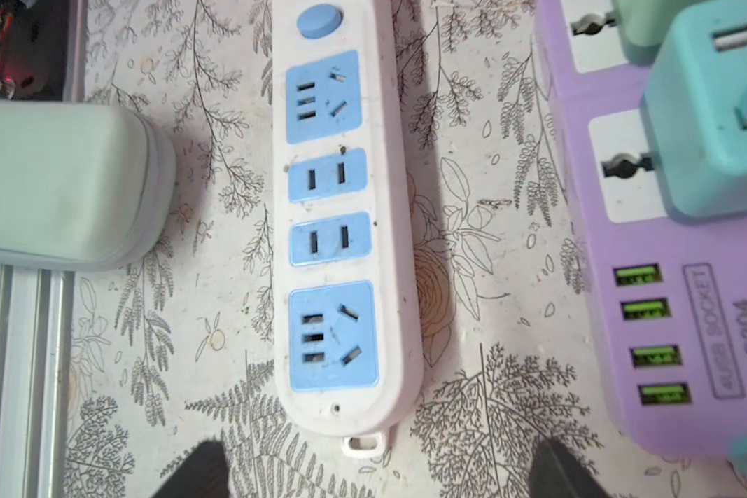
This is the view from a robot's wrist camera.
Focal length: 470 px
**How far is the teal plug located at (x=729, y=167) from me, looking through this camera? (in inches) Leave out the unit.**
3.9

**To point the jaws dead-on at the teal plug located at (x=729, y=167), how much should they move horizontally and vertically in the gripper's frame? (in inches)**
right 3.0, up 1.9

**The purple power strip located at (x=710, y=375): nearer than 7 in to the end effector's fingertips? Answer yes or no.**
yes

